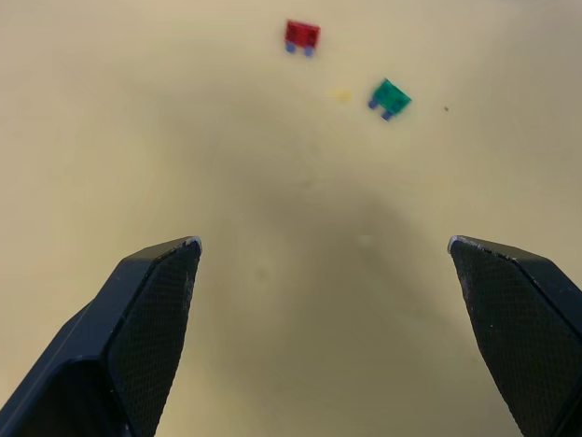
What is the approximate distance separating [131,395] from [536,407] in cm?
7.2

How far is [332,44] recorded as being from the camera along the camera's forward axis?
0.209m

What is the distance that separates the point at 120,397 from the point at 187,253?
3.8 cm

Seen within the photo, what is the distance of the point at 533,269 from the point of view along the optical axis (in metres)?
0.072

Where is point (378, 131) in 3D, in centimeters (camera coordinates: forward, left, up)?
(19.4, -4.6, 4.6)

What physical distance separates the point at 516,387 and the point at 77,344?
0.081m

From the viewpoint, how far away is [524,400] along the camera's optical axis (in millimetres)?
70

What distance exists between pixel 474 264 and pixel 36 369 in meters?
0.090

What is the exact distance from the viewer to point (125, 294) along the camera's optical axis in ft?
0.212

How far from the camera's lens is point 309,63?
204 millimetres

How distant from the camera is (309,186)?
0.178 m

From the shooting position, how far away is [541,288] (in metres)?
0.067

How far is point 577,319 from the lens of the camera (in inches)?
2.39

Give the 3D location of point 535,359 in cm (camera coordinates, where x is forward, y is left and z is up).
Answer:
(6.7, -4.5, -2.6)

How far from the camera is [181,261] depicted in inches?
3.41

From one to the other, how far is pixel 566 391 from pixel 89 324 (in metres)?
0.079

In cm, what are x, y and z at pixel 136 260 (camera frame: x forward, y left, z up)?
(7.3, 3.1, -0.8)
